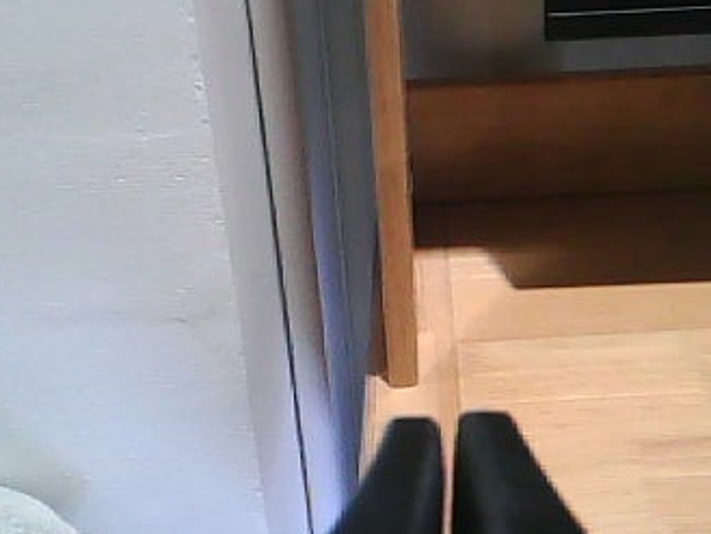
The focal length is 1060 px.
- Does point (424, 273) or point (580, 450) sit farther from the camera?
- Between point (424, 273) and point (580, 450), the more distant from the lens is point (424, 273).
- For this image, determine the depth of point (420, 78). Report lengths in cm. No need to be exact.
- From the viewpoint of this photo, point (420, 78) is 70 centimetres away.
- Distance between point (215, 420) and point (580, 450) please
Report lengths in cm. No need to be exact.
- distance from point (215, 420) to point (580, 450) is roughly 17 centimetres
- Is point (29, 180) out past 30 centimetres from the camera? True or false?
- true
